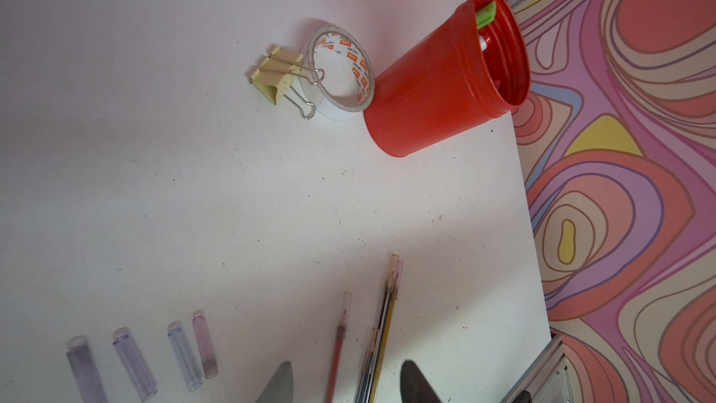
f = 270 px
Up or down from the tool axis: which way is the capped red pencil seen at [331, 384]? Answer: down
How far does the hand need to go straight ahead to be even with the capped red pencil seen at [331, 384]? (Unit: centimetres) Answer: 12.2
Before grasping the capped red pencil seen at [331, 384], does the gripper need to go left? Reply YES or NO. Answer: YES
